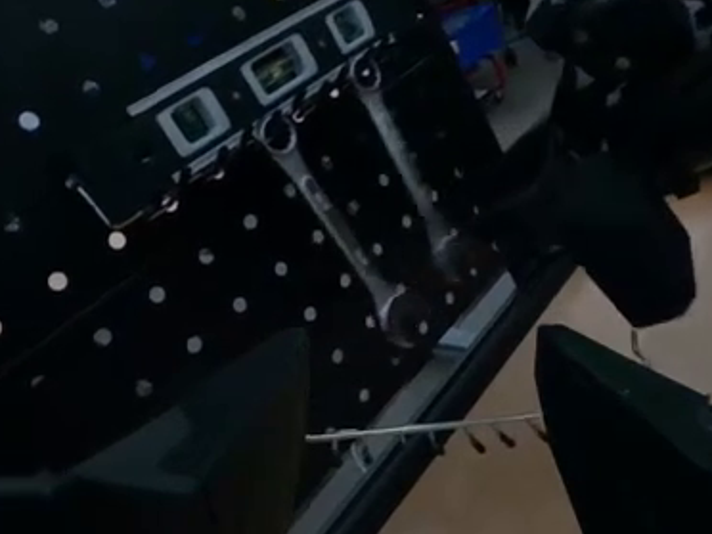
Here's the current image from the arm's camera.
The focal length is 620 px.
Say the depth of point x=67, y=4.
[A] 28 cm
[B] 62 cm
[A]

For my depth test, please say which of point x=245, y=469 and point x=94, y=425 is the farther object.
[A] point x=245, y=469
[B] point x=94, y=425
[B]

What's the camera depth reading for point x=443, y=48?
[A] 43 cm
[B] 19 cm
[C] 12 cm
[D] 28 cm
[A]

Taking point x=102, y=464 as the reference, how far behind it is point x=25, y=43 in depth?
[A] 14 cm
[B] 33 cm
[C] 21 cm
[C]

Tell me the distance from the viewpoint to point x=341, y=236.
[A] 36 cm
[B] 18 cm
[C] 9 cm
[A]

